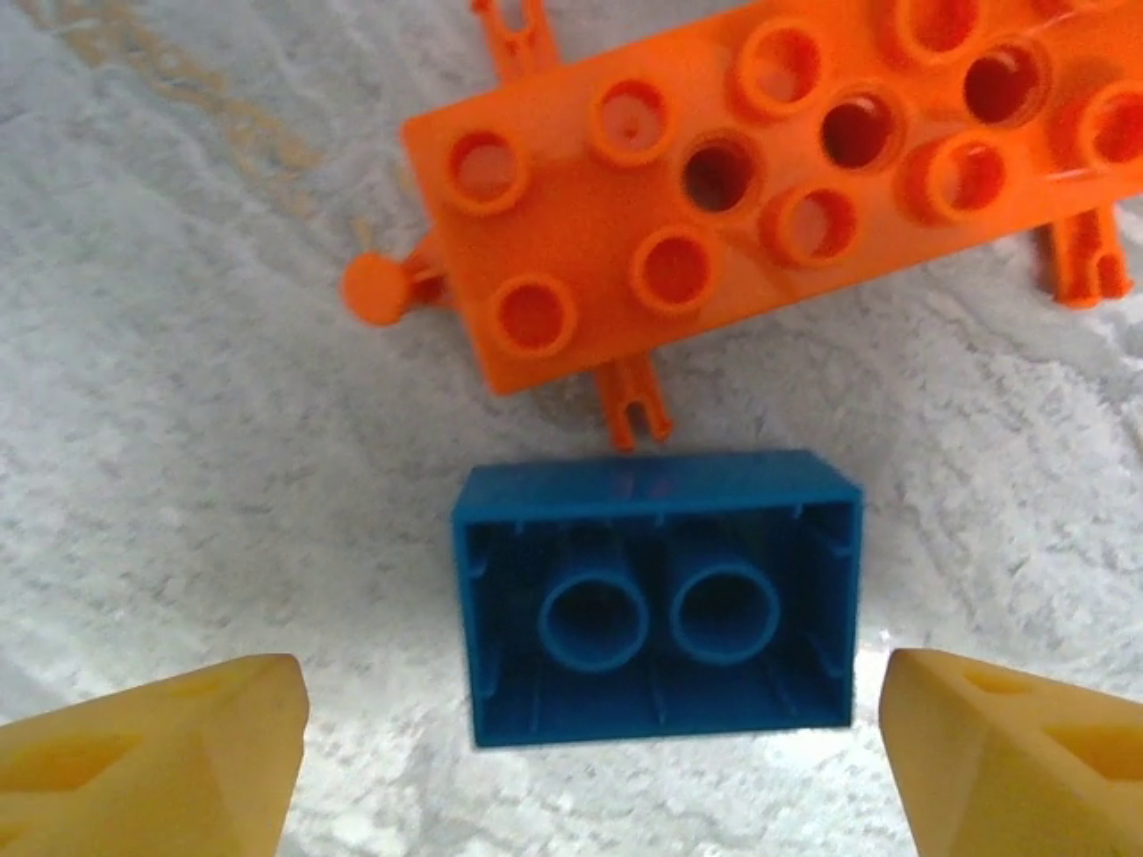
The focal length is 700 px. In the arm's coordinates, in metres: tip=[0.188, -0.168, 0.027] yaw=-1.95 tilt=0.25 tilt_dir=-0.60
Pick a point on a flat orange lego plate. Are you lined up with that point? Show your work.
Flat orange lego plate: pixel (768, 170)
Spot straight below the gripper: (589, 693)
Offset right in the image ≈ 0.019 m
Offset up in the image ≈ 0.066 m
Image right, in the arm's axes = (cos(yaw), sin(yaw)) = (cos(-1.95), sin(-1.95)) = (-0.370, -0.929)
Image up, in the arm's axes = (-sin(yaw), cos(yaw)) = (0.929, -0.370)
Move = offset right * image right + offset up * image up = 0.019 * (-0.370, -0.929) + 0.066 * (0.929, -0.370) = (0.054, -0.042) m
New position = tip + move = (0.188, -0.168) + (0.054, -0.042) = (0.242, -0.210) m
Length of the move = sqrt(0.054^2 + (-0.042)^2) = 0.068 m
Lined up (within 0.02 m)? 0.068 >= 0.02, so no
